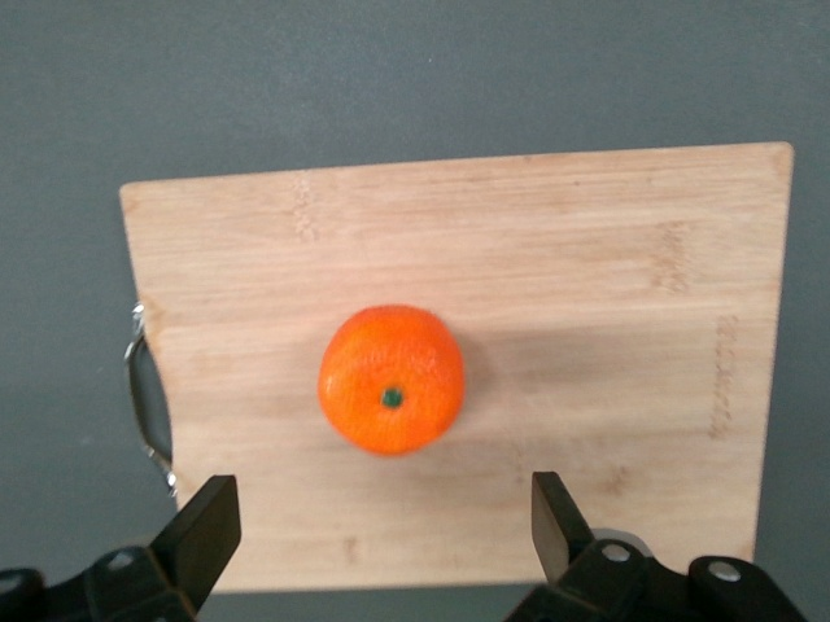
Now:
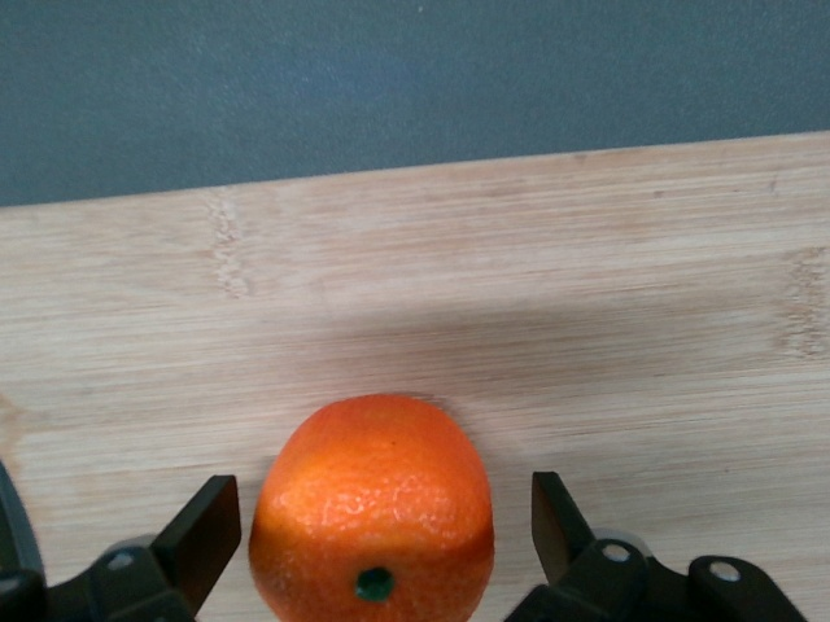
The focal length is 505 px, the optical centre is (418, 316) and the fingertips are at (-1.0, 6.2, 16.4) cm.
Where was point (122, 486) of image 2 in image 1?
[225, 365]
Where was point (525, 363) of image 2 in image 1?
[490, 290]
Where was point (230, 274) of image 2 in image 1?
[303, 226]
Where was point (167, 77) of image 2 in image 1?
[266, 99]
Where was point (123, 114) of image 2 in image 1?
[236, 122]
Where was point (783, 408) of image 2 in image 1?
[659, 327]
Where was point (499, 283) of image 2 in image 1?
[474, 237]
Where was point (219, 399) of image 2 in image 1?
[292, 308]
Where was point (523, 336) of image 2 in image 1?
[489, 272]
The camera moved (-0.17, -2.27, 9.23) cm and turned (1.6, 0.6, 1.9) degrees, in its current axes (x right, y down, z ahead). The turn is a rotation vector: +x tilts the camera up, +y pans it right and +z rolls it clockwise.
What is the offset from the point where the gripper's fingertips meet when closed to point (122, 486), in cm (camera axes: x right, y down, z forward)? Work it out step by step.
In image 1: (225, 365)
Lens distortion: small
Corrected for the turn = (225, 365) rotated by (-1.6, -0.6, -1.9) degrees = (220, 386)
Parallax in y = 386 - 486 = -100 px
Pixels from centre = 386 - 316 = 70 px
Depth = (focal length * move down - pixels from centre * move ahead) / parallax = (505 * (-2.27) - 70 * 9.23) / (-100) = (-1146.35 - 646.1) / (-100) = -1792.45 / (-100) = 17.9 cm
Right of the camera ~ -10.6 cm
Down from the camera ~ 6.2 cm
Offset = (right, down, depth) - fingertips = (-10.6, 6.2, 17.9) - (-1.0, 6.2, 16.4) = (-9.6, 0.0, 1.5) cm
Between the fingers? no
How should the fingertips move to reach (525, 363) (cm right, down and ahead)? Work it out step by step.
In image 1: (490, 290)
Lens distortion: small
Corrected for the turn = (490, 290) rotated by (-1.6, -0.6, -1.9) degrees = (484, 302)
Parallax in y = 302 - 363 = -61 px
Pixels from centre = 302 - 316 = -14 px
Depth = (focal length * move down - pixels from centre * move ahead) / parallax = (505 * (-2.27) - (-14) * 9.23) / (-61) = (-1146.35 - (-129.22)) / (-61) = -1017.13 / (-61) = 16.7 cm
Right of the camera = (x - centre x) * depth / focal length = (525 - 418) * 16.7 / 505 = 3.5 cm
Down from the camera = (y - centre y) * depth / focal length = (363 - 316) * 16.7 / 505 = 1.6 cm
Offset = (right, down, depth) - fingertips = (3.5, 1.6, 16.7) - (-1.0, 6.2, 16.4) = (4.5, -4.6, 0.3) cm
Between the fingers? no
